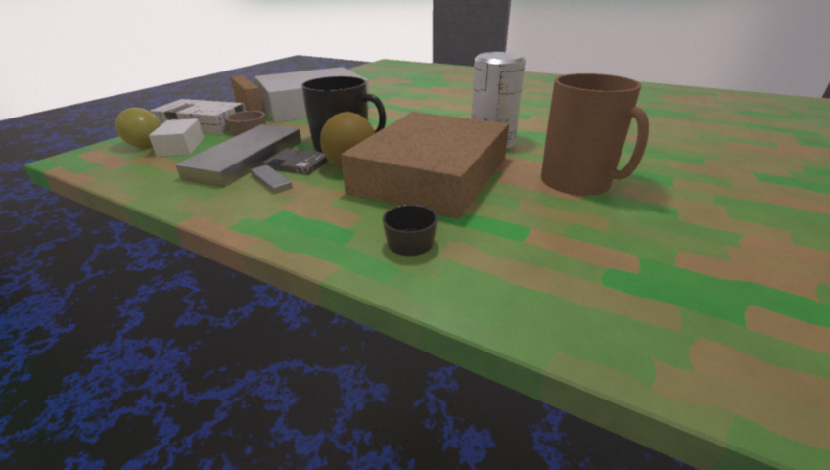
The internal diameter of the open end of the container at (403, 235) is 5 centimetres.
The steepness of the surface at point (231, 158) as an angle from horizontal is 1°.
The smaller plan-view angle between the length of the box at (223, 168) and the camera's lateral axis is 70°.
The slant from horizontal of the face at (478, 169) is 90°.
